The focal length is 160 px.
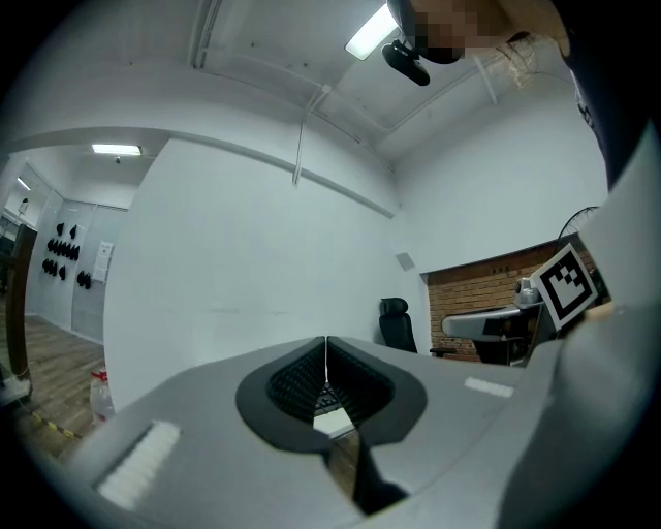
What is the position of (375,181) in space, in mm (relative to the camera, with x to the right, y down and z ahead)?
(565, -997, 1735)

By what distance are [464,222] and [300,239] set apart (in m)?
1.599

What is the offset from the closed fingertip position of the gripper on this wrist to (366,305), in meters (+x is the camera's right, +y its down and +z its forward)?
(0.299, 0.300, 1.140)

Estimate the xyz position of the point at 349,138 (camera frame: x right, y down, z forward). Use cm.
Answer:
(26.4, -159.5, 168.6)

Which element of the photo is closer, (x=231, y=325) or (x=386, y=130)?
(x=231, y=325)

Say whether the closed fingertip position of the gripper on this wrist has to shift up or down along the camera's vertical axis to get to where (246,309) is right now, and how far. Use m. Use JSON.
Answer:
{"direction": "down", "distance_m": 0.202}

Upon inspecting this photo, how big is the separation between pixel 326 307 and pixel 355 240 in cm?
64.8

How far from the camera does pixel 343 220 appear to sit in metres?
1.338

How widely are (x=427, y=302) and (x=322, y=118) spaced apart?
2.495 metres

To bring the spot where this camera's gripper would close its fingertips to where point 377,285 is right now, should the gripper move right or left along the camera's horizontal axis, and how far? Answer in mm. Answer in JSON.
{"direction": "right", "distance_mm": 436}

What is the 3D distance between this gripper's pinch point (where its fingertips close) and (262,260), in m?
0.876

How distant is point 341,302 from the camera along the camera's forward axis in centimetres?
112.3

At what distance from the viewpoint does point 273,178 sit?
3.424ft

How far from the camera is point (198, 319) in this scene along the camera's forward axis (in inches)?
24.66

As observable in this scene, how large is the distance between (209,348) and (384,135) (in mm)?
2883

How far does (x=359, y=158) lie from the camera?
5.517 ft

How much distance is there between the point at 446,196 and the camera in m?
1.432

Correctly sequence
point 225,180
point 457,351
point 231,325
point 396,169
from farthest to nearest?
point 396,169
point 457,351
point 225,180
point 231,325

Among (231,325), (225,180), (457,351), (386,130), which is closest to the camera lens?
(231,325)

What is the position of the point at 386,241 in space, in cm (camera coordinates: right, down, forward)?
(63.2, -23.7, 163.9)

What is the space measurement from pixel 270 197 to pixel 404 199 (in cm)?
171.6

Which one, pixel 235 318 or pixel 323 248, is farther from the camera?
pixel 323 248

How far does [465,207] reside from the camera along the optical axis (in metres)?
1.260

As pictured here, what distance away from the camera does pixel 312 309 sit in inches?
38.89

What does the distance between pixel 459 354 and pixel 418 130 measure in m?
2.772

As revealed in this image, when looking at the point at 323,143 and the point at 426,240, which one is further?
the point at 426,240

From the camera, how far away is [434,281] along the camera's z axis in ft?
5.126
